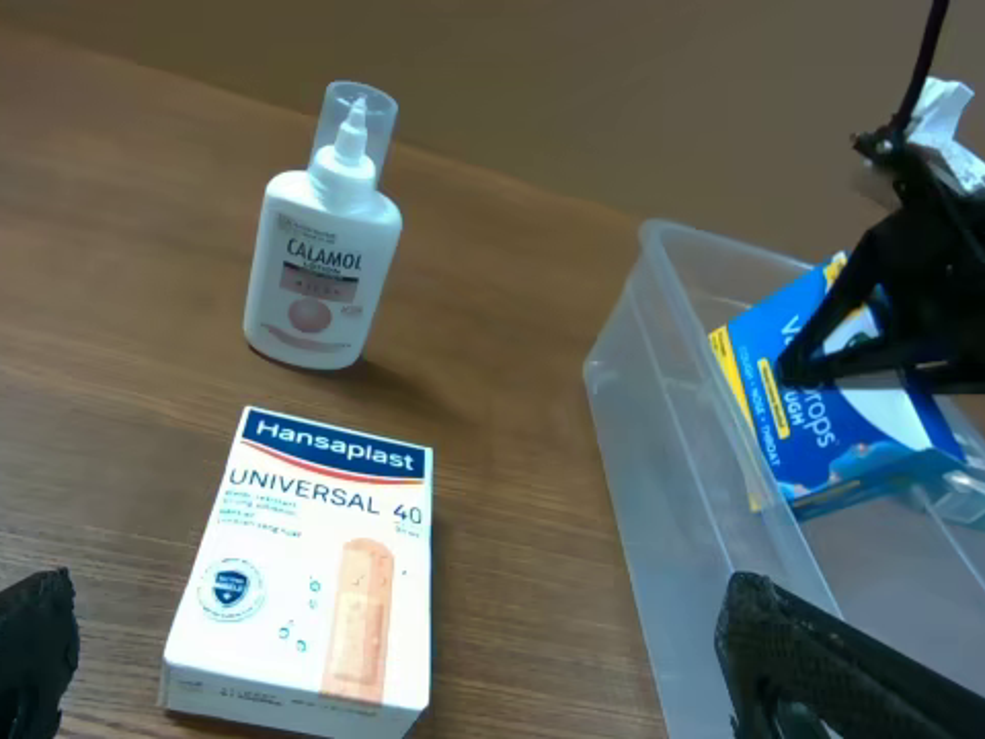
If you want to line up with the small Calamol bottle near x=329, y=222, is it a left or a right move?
left
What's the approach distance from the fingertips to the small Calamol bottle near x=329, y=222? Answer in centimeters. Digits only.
21.5
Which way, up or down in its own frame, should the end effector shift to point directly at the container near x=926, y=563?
down
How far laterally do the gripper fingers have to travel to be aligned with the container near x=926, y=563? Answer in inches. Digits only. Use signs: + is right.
9.0
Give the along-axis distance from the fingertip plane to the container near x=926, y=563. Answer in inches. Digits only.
5.9
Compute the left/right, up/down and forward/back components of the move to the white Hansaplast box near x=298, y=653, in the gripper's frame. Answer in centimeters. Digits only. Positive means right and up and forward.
[-3.1, -9.5, 7.3]
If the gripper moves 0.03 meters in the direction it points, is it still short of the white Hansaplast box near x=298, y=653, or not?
yep
